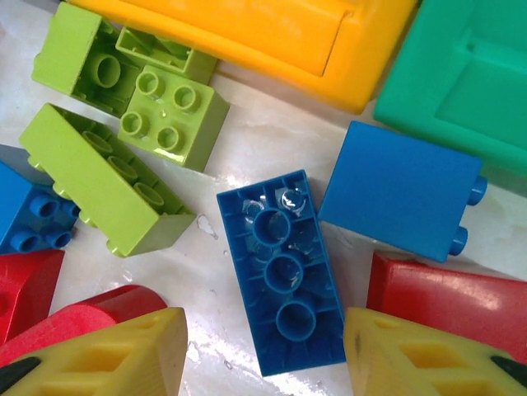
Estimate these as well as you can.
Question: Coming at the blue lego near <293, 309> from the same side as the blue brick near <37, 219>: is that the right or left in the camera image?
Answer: left

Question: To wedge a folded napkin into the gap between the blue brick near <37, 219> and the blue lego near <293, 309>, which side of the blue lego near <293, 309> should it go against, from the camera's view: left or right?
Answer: left

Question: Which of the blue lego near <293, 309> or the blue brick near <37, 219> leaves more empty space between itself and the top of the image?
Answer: the blue lego

